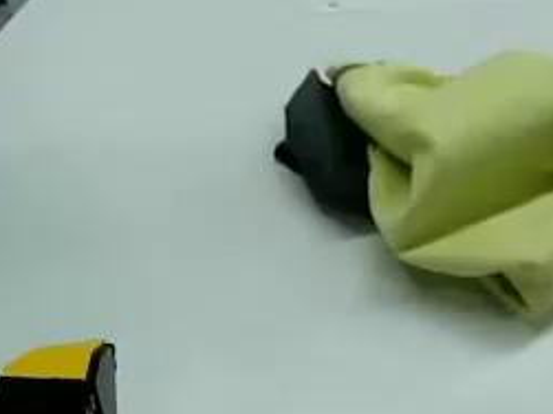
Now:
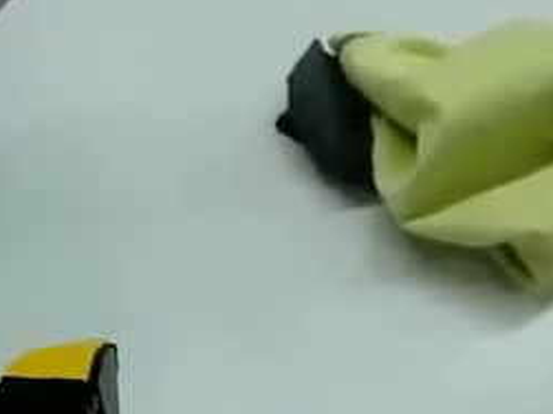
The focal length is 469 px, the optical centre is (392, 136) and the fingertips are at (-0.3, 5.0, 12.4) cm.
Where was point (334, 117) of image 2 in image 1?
[331, 148]
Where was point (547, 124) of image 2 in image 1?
[540, 154]
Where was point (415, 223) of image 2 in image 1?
[410, 253]
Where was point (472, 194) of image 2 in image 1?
[466, 224]
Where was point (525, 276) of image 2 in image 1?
[519, 303]
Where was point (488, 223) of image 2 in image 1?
[481, 253]
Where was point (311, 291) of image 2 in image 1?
[309, 318]
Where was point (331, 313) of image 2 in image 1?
[329, 340]
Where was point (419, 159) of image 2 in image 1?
[414, 190]
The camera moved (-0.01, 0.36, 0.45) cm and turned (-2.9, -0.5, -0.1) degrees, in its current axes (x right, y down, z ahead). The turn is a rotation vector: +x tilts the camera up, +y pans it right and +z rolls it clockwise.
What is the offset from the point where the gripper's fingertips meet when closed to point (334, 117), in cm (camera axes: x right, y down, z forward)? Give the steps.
Same point in image 1: (331, 148)
Lens distortion: small
Without the rotation = (331, 148) rotated by (2.9, 0.5, 0.1) degrees = (335, 124)
Shift in y = 124 - 117 = 7 px, too small to triangulate
Estimated depth: about 27.1 cm
Right of the camera = (x - centre x) * depth / focal length = (334 - 392) * 27.1 / 469 = -3.4 cm
Down from the camera = (y - centre y) * depth / focal length = (117 - 136) * 27.1 / 469 = -1.1 cm
From the fingertips = (right, down, depth) - fingertips = (-3.4, -1.1, 27.1) - (-0.3, 5.0, 12.4) = (-3.1, -6.1, 14.7) cm
Is that point where the fingertips would close? no
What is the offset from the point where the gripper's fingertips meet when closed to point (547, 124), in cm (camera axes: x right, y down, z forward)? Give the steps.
Same point in image 1: (540, 154)
Lens distortion: small
Without the rotation = (540, 154) rotated by (2.9, 0.5, 0.1) degrees = (544, 131)
Shift in y = 131 - 124 = 7 px, too small to triangulate
Estimated depth: about 22.1 cm
Right of the camera: about 7.6 cm
Down from the camera: about -0.6 cm
From the fingertips = (right, down, depth) - fingertips = (7.6, -0.6, 22.1) - (-0.3, 5.0, 12.4) = (7.9, -5.6, 9.7) cm
Is that point where the fingertips would close? no
